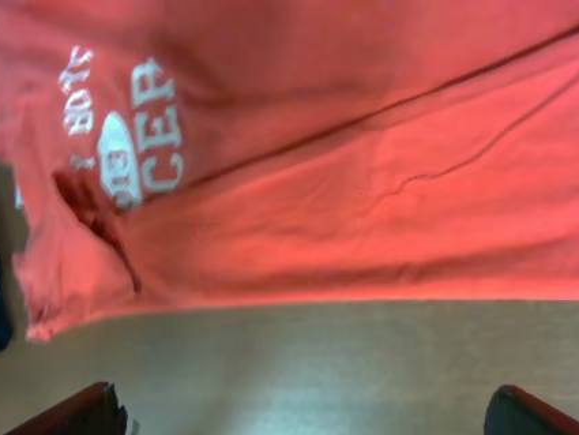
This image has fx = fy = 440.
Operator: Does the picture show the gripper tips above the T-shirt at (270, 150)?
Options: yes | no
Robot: no
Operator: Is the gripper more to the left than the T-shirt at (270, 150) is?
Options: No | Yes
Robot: No
